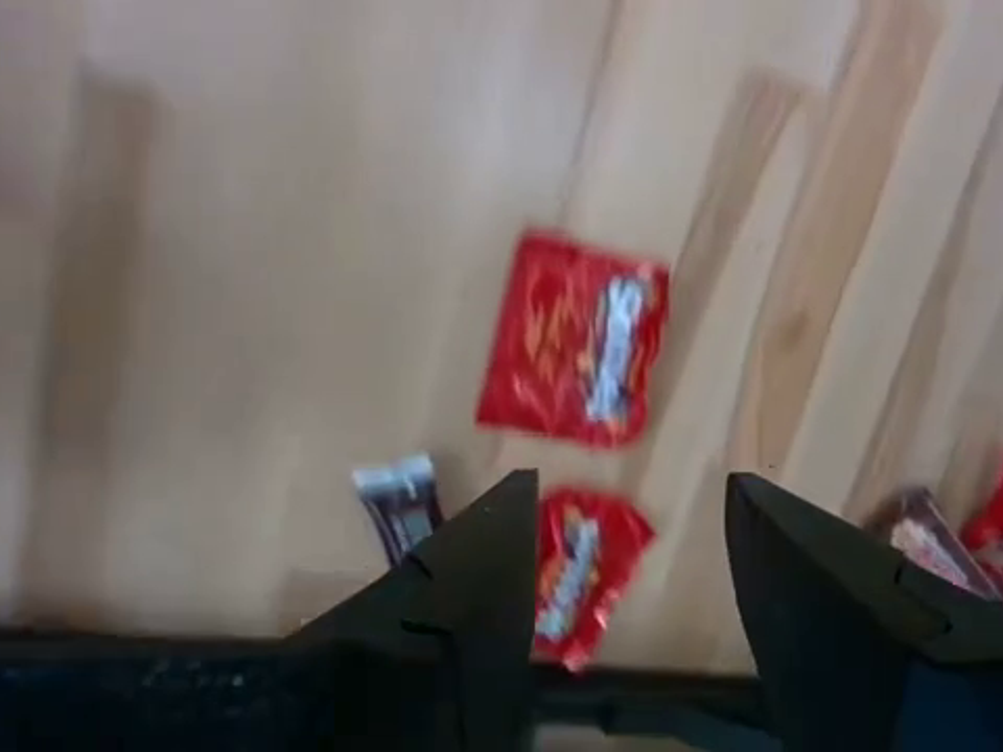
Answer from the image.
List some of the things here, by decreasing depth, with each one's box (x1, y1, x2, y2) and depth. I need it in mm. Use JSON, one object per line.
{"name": "dark chocolate bar wrapper", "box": [863, 487, 1001, 600], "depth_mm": 352}
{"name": "red snack packet", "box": [535, 489, 654, 671], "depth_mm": 299}
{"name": "red snack packet", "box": [476, 232, 669, 447], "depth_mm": 277}
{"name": "dark chocolate bar wrapper", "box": [353, 455, 443, 566], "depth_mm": 269}

